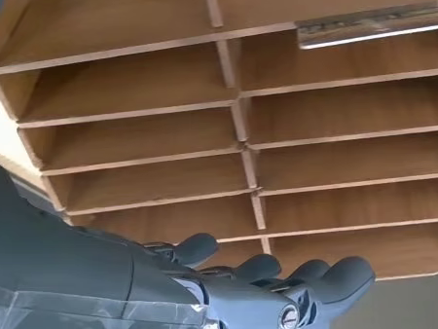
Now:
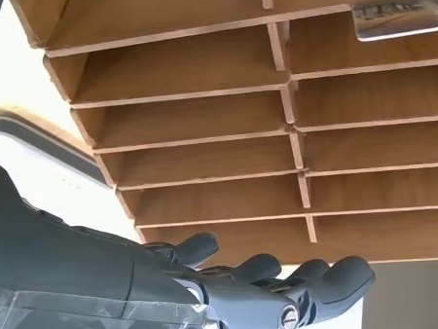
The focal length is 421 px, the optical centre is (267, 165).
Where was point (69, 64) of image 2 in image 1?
[18, 82]
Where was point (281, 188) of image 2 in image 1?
[235, 209]
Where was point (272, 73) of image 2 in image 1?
[222, 90]
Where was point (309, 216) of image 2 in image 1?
[264, 238]
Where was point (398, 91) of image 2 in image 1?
[346, 110]
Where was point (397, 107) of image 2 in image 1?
[345, 124]
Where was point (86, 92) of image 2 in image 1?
[35, 111]
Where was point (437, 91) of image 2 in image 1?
[382, 109]
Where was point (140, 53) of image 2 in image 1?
[93, 73]
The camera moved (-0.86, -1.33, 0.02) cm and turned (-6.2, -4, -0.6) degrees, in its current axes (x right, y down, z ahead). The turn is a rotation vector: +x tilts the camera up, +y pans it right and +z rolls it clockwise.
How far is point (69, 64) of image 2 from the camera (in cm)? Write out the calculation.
Match in image 1: (18, 82)
Lens distortion: small
Without the rotation = (18, 82) rotated by (6.2, 4, 0.6) degrees = (51, 35)
Parallax in y = 35 - 64 = -29 px
Pixels from centre = 35 - 165 = -130 px
Depth = (focal length · move down - pixels from centre · move ahead) / parallax = (421 · (-1.33) - (-130) · 0.02) / (-29) = (-559.93 - (-2.6)) / (-29) = -557.33 / (-29) = 19.2 cm
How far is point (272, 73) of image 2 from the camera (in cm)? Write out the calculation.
Match in image 1: (222, 90)
Lens distortion: small
Without the rotation = (222, 90) rotated by (6.2, 4, 0.6) degrees = (252, 42)
Parallax in y = 42 - 73 = -31 px
Pixels from centre = 42 - 165 = -123 px
Depth = (focal length · move down - pixels from centre · move ahead) / parallax = (421 · (-1.33) - (-123) · 0.02) / (-31) = (-559.93 - (-2.46)) / (-31) = -557.47 / (-31) = 18.0 cm
